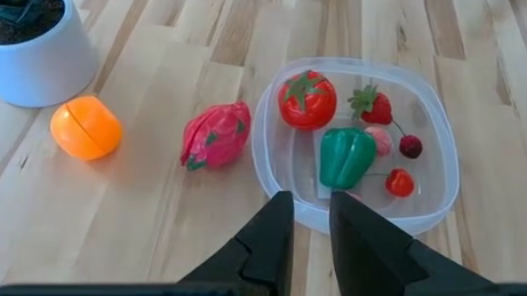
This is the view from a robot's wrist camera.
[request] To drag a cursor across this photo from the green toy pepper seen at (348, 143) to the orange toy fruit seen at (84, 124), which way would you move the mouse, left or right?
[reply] left
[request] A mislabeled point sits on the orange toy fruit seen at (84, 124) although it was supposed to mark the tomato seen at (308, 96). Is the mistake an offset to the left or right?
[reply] left
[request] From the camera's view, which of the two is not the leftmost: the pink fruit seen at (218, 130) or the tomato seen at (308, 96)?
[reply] the tomato
